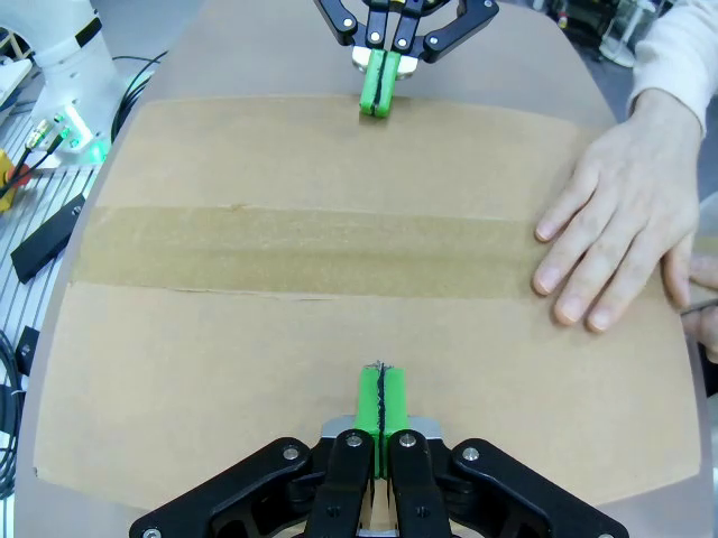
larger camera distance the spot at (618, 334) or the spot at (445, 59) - The spot at (445, 59)
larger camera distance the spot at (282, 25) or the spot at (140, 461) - The spot at (282, 25)
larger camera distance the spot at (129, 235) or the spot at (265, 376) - The spot at (129, 235)
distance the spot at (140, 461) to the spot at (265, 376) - 6.3 centimeters
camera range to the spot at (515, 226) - 19.3 centimeters
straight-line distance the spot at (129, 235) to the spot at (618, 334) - 24.5 centimeters
